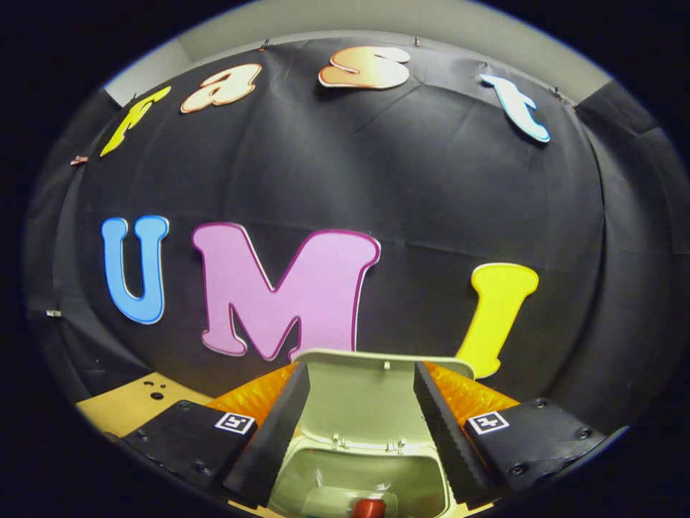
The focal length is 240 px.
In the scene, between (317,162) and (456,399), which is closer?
(456,399)

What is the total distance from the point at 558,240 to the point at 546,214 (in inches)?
2.74

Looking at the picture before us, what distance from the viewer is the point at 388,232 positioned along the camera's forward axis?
0.350 meters

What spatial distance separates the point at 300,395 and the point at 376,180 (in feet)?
1.100

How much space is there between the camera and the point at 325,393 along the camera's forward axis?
19.0 cm

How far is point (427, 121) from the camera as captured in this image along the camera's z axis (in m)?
0.325

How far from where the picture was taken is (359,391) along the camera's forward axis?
7.26 inches

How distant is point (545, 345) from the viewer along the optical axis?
34.7cm

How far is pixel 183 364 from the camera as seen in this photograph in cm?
43.4

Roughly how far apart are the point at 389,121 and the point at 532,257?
0.384 meters

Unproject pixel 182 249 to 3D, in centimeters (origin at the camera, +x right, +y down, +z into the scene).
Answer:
(-32.2, -2.5, 37.4)

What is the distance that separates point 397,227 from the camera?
1.142 feet

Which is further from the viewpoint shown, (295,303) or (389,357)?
(295,303)

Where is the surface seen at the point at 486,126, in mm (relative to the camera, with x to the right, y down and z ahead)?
(264, -295, 314)

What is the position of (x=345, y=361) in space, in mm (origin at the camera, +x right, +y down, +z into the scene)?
(-1, 100, 183)

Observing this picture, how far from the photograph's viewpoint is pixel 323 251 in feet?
1.178

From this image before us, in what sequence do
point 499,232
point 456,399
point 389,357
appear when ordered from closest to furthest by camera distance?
point 456,399
point 389,357
point 499,232

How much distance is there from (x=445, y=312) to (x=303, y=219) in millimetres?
292

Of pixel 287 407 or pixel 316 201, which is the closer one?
pixel 287 407

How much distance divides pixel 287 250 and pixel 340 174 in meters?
0.161

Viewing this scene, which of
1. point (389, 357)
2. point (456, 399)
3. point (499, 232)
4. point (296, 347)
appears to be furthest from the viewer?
point (296, 347)

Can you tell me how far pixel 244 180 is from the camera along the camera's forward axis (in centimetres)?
35.7

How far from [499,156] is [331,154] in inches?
12.14
